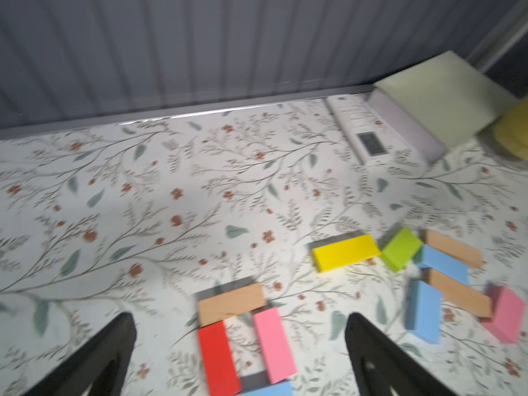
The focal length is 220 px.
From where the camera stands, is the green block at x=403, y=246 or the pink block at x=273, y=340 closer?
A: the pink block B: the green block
A
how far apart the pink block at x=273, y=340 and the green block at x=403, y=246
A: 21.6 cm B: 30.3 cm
A
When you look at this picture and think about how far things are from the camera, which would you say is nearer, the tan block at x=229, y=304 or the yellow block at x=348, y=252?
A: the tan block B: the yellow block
A
